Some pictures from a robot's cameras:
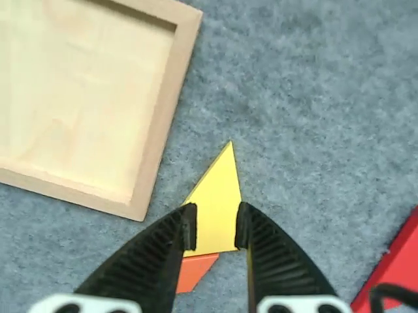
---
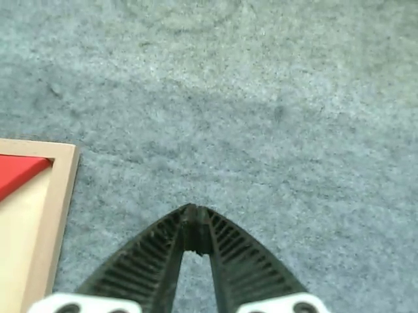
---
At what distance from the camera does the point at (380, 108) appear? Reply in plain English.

Along the camera's viewing axis, the point at (380, 108) is 20.1 centimeters out.

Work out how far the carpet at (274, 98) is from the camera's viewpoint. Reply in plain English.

Measured from the camera, the carpet at (274, 98) is 19.6 centimeters away.

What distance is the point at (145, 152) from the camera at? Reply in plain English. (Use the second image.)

The depth of the point at (145, 152) is 17.7 centimeters.

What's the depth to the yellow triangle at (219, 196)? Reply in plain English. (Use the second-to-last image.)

The yellow triangle at (219, 196) lies at roughly 17.0 centimeters from the camera.

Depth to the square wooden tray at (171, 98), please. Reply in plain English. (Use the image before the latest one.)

The depth of the square wooden tray at (171, 98) is 14.9 centimeters.

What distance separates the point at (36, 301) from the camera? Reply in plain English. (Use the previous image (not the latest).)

The depth of the point at (36, 301) is 20.7 centimeters.

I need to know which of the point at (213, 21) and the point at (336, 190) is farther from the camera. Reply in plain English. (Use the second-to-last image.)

Of the pair the point at (213, 21) and the point at (336, 190), the one farther out is the point at (336, 190).

